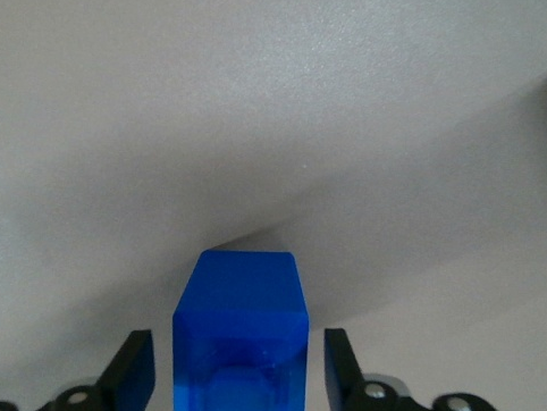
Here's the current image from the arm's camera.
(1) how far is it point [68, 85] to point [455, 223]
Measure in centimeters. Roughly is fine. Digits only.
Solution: 19
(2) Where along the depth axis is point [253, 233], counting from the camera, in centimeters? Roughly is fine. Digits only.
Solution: 21
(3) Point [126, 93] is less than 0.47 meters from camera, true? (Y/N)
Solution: Y
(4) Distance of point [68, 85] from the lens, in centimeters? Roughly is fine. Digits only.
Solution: 20
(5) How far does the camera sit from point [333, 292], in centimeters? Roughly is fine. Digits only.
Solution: 22
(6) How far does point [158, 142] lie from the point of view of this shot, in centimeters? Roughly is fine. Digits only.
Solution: 20
